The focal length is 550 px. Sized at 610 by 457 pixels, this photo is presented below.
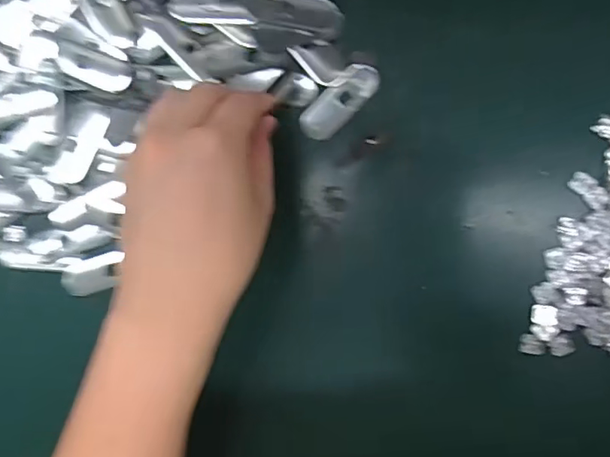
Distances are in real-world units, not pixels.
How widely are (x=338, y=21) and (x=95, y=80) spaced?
0.466 feet

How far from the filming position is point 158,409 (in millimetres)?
241

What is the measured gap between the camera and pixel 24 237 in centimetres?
33.9

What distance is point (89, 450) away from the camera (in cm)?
24.5

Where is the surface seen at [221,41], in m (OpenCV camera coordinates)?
(-0.047, -0.106, 0.311)

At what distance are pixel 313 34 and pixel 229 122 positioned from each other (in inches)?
3.97

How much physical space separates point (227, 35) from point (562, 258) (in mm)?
220

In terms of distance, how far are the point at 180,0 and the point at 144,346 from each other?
0.636 feet

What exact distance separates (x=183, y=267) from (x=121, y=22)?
0.169 metres

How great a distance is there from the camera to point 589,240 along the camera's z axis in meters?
0.285

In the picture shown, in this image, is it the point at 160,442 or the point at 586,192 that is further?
the point at 586,192

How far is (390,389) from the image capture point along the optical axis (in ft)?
1.336

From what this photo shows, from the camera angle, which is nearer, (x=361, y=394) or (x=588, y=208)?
(x=588, y=208)

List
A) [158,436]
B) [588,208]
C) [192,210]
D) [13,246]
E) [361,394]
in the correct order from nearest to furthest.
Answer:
[192,210] → [158,436] → [588,208] → [13,246] → [361,394]

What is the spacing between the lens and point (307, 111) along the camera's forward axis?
0.309m

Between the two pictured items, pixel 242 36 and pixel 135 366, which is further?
pixel 242 36

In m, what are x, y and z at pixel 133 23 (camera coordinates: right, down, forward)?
(-0.098, -0.117, 0.316)

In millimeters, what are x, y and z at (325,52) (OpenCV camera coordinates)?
(11, -99, 307)

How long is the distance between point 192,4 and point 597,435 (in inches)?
15.99

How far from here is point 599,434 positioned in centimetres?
40.1

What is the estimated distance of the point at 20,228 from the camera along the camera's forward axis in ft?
1.114

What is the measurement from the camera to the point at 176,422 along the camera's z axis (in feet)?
0.836

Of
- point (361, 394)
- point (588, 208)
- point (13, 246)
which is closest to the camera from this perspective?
point (588, 208)
